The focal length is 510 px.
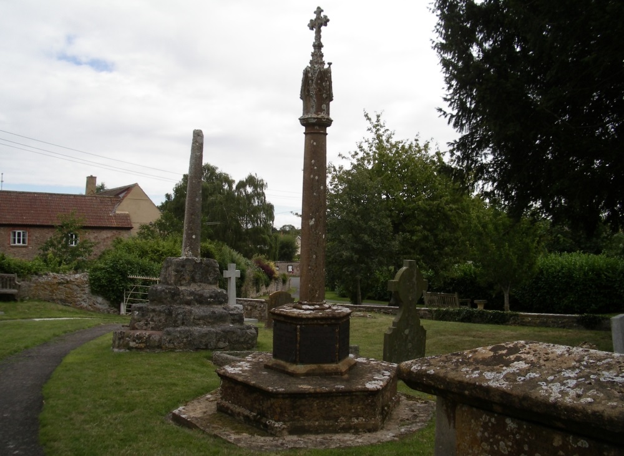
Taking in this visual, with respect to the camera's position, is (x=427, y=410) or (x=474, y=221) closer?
(x=427, y=410)

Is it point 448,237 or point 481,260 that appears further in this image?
point 448,237

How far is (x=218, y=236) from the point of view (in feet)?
147

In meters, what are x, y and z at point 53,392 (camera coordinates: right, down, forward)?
(-3.86, 2.46, 7.59)

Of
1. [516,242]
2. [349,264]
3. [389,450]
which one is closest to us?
[389,450]

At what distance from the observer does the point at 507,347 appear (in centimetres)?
227

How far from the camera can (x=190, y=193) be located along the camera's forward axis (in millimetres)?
13273

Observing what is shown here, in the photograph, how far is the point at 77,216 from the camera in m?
34.7

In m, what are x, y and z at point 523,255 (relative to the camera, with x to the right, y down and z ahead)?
(8.95, 1.16, 21.44)

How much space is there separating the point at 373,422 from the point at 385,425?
0.27 meters

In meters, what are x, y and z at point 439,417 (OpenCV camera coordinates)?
(0.61, 0.90, 2.41)

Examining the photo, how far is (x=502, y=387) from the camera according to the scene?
1979mm

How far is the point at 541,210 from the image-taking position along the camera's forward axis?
1231 centimetres

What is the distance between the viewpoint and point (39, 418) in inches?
252

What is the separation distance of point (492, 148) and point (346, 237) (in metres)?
14.8

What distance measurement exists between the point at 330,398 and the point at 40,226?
109ft

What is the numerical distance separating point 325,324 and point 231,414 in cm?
167

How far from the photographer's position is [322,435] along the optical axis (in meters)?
6.00

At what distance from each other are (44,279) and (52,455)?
20.1 meters

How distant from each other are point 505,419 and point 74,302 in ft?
80.5

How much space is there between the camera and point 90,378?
8453mm

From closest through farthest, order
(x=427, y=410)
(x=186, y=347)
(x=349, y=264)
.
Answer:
1. (x=427, y=410)
2. (x=186, y=347)
3. (x=349, y=264)

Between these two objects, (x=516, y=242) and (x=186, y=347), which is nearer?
(x=186, y=347)
